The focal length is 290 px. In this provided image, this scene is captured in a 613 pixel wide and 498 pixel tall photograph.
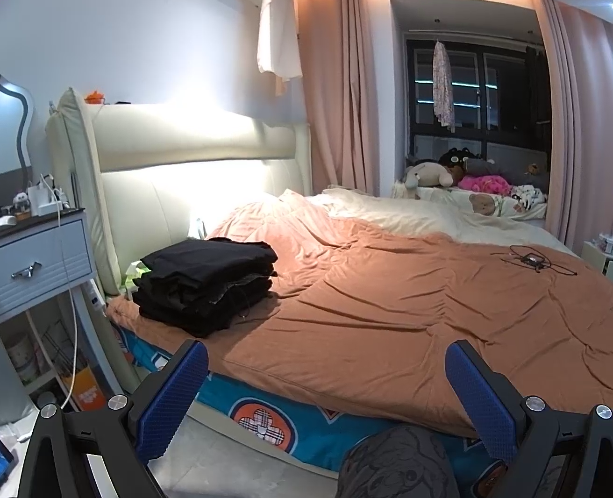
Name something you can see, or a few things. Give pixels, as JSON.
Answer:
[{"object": "rust-orange quilt", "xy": [415, 307]}]

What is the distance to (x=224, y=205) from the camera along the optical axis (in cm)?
113.9

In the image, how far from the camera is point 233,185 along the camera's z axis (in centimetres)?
134.1

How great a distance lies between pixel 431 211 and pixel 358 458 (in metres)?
1.379

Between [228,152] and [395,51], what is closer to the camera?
[228,152]

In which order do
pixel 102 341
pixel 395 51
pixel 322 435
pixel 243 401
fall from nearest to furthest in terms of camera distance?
pixel 322 435
pixel 243 401
pixel 102 341
pixel 395 51

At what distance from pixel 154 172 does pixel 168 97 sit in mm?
407

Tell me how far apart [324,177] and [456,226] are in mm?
1074

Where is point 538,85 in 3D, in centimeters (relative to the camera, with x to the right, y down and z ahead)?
(181.6, -133.9, 144.4)

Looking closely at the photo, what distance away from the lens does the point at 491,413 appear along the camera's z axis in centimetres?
6.4

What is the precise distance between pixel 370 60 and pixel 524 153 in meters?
1.703

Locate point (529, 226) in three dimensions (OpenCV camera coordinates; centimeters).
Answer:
(134.8, -14.6, 135.4)

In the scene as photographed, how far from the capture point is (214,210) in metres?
1.097

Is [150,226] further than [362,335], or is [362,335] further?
[150,226]

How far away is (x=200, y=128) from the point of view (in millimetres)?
1126

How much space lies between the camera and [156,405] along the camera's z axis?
7.0cm

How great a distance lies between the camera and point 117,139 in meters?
0.752

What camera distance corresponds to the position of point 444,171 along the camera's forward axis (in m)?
1.778
